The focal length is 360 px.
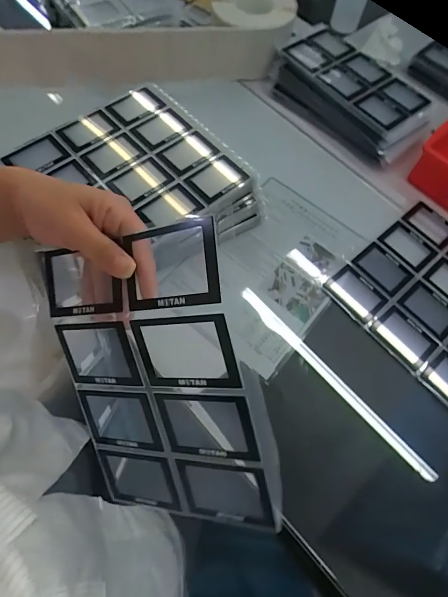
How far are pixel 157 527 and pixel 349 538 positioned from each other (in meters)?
1.080

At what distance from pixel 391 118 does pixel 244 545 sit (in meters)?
1.183

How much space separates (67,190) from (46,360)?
633 mm

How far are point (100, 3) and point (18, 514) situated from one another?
0.834 metres

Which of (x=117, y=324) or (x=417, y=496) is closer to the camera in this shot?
(x=117, y=324)

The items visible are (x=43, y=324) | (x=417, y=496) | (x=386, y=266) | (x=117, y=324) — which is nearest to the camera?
(x=117, y=324)

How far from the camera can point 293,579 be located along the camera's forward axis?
3.377ft

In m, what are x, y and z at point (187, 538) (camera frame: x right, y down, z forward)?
(-0.113, 0.749, 1.116)

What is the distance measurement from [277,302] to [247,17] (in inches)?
21.52

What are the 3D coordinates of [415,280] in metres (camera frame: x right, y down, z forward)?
(0.305, -0.028, 0.571)

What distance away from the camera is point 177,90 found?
0.741 meters

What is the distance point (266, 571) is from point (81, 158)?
119.6 cm

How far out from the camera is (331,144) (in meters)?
0.700

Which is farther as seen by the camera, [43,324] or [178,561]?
[43,324]

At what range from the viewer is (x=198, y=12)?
78.6 centimetres

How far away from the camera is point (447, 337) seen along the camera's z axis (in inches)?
20.78

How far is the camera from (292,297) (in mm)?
553

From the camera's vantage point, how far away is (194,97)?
2.638ft

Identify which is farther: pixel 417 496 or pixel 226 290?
pixel 417 496

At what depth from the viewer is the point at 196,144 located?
1.912 feet

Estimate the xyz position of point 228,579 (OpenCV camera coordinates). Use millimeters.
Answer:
(15, 854, 1087)

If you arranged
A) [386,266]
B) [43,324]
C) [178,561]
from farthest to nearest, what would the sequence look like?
[43,324]
[386,266]
[178,561]

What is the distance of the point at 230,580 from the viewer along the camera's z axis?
3.560 ft
